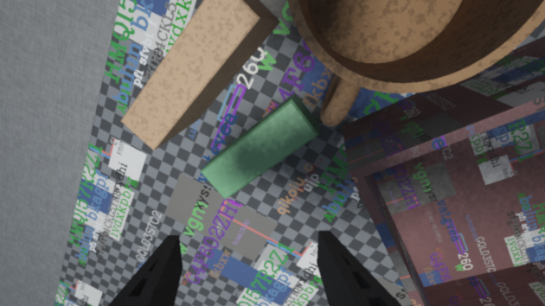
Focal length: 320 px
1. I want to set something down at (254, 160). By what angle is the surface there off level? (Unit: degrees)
0
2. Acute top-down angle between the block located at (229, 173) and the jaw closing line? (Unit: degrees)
39
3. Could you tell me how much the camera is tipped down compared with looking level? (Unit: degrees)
68
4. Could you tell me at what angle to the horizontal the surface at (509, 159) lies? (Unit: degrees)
0
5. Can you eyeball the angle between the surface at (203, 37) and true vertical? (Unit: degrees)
90
